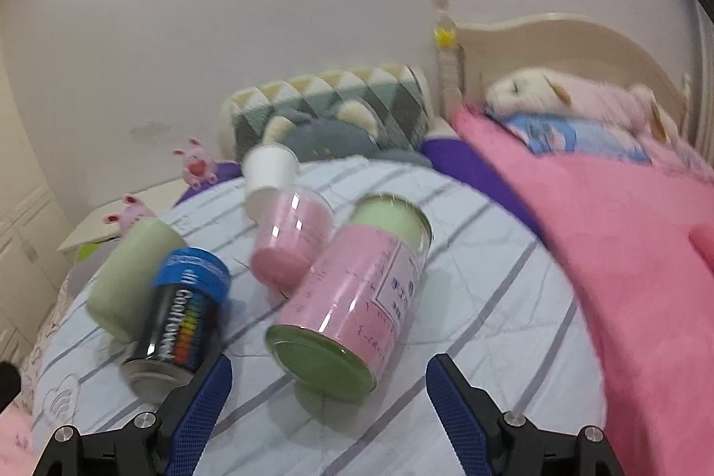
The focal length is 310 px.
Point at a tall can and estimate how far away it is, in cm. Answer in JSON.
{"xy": [334, 336], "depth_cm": 13.9}
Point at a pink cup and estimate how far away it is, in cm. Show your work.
Pixel: (295, 227)
Opposite edges: (264, 284), (315, 192)
Size in the image = √((315 − 264)² + (284 − 192)²) = 105 px
Actual size ≈ 8.6 cm
Distance = focal length × actual size ÷ size in the image = 310 × 8.6 ÷ 105 = 25.4 cm
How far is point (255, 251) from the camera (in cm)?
22.9
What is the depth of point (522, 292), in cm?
20.2
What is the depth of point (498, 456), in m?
0.062
